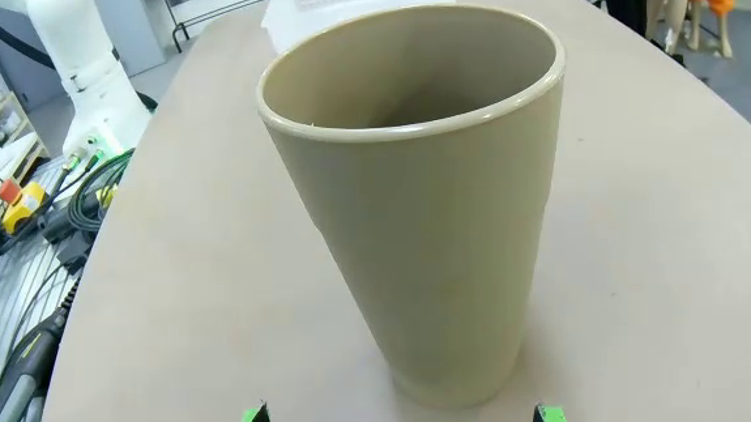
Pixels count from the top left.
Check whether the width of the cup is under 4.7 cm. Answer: Nope.
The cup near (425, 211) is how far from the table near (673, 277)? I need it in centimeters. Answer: 19.8
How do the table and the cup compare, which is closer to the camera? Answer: cup
